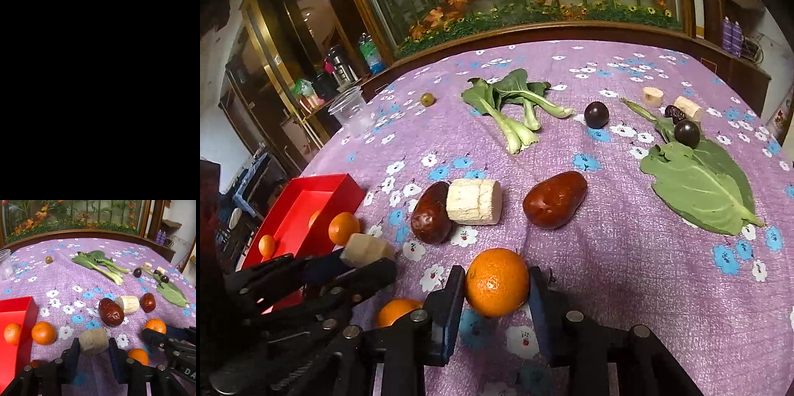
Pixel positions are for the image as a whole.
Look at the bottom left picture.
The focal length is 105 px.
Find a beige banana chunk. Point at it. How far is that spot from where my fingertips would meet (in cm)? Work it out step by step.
Where the fingertips would meet: at (94, 340), depth ≈ 13.1 cm
Beige banana chunk: at (94, 343), depth ≈ 10.3 cm
Forward = object depth - fingertip depth = 10.3 - 13.1 = -2.8 cm
Right of the fingertips ≈ 0.0 cm
Down from the fingertips ≈ -0.4 cm
Distance = sqrt(forward^2 + right^2 + down^2) = sqrt((-2.8)^2 + 0.0^2 + (-0.4)^2) = 2.8 cm
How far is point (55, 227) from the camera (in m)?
0.816
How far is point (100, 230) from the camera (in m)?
0.912
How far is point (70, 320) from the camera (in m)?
0.162
